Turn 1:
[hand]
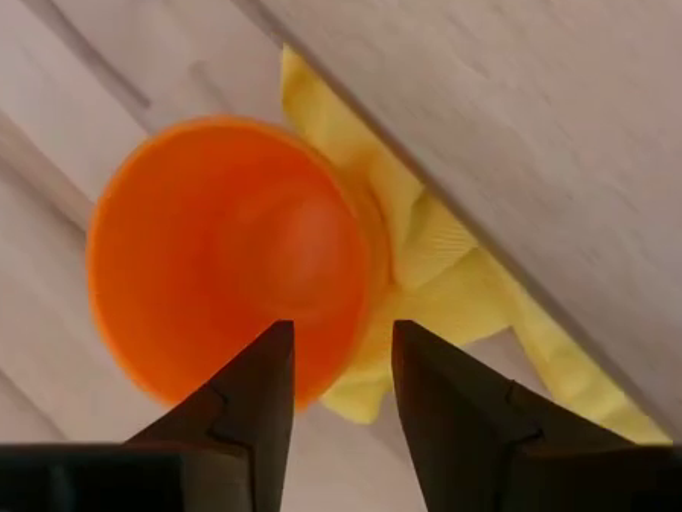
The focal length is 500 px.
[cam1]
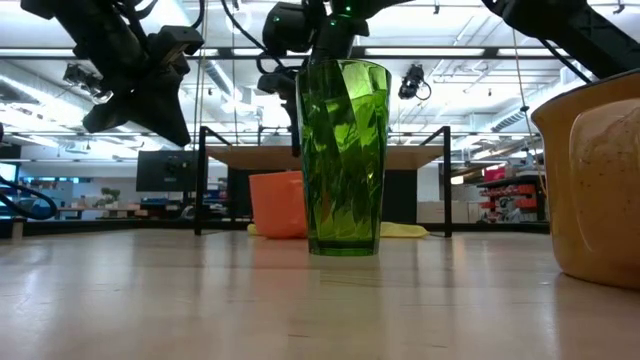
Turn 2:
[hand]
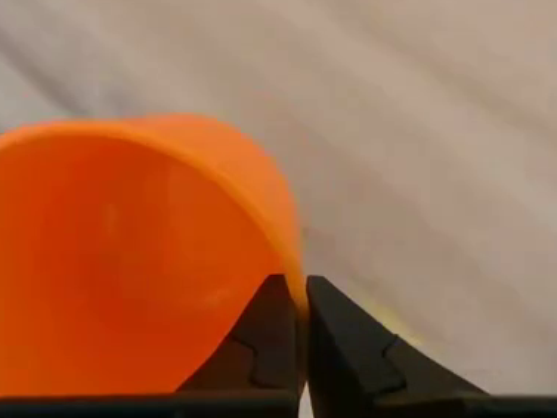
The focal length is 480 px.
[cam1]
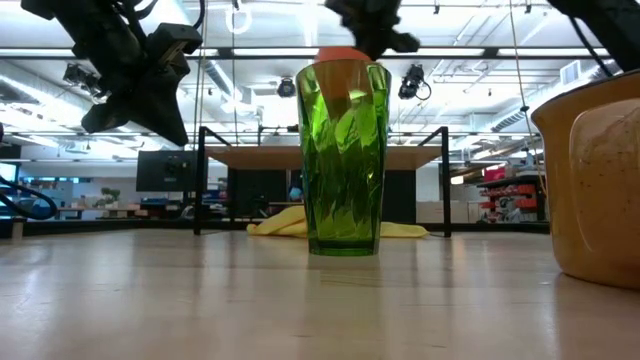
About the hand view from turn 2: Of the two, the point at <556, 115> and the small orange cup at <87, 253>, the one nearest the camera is the small orange cup at <87, 253>.
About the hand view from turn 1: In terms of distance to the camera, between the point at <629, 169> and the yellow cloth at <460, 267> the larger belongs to the yellow cloth at <460, 267>.
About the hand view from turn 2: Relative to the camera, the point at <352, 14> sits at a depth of 0.284m.
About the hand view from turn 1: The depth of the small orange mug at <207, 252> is 0.187m.
